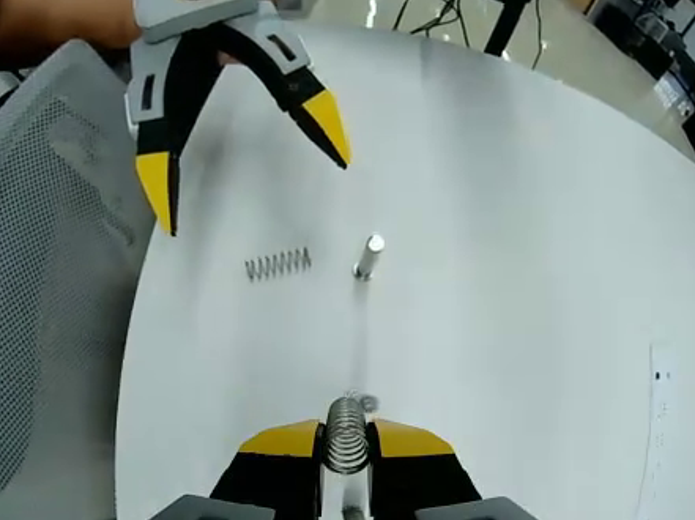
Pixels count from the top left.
The range offset of the spot at <155, 85> beyond the spot at <460, 498> is 92 mm.
The range offset of the spot at <213, 386> beyond the spot at <240, 21> is 61 mm.
The distance from the camera to the spot at <243, 216> is 280 mm.
Between the spot at <580, 410> and the spot at <566, 63>, the one more in the foreground is the spot at <580, 410>.
distance from the spot at <243, 216> to the spot at <580, 410> is roughly 367 mm
